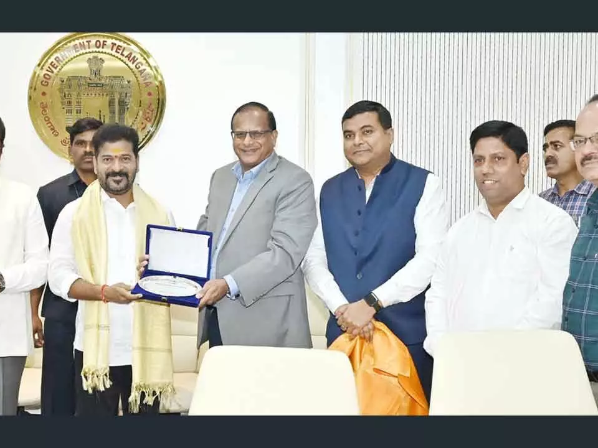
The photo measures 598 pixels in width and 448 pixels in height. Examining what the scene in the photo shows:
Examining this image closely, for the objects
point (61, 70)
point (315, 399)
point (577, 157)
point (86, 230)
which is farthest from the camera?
point (61, 70)

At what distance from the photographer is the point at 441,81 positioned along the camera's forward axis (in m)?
5.09

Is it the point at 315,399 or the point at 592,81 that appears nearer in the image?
the point at 315,399

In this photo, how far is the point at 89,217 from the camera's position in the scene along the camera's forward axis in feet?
10.7

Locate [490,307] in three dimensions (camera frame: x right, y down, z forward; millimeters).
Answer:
(740, 324, 2990)

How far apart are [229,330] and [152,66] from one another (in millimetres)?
2312

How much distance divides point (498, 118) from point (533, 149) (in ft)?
1.05

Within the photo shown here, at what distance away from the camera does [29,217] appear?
11.0 feet

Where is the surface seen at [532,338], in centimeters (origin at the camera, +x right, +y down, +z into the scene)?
(70, 34, 232)

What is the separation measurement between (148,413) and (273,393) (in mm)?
1402

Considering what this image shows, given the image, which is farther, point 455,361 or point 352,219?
point 352,219

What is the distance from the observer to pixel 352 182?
11.4 ft

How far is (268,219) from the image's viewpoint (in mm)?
3400

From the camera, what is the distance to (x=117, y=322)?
3.29 m

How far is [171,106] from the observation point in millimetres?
5051

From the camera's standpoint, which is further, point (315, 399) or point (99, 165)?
point (99, 165)

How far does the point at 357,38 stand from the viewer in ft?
16.5

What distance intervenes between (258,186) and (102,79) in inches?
81.2

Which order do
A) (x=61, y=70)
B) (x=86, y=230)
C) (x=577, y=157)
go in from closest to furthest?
(x=577, y=157) → (x=86, y=230) → (x=61, y=70)

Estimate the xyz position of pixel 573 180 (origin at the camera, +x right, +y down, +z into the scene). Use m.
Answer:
(1.39, -0.22, 3.93)

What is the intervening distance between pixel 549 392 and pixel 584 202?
1.77 meters

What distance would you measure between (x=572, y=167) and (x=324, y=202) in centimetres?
135

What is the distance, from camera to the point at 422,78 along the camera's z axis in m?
5.08
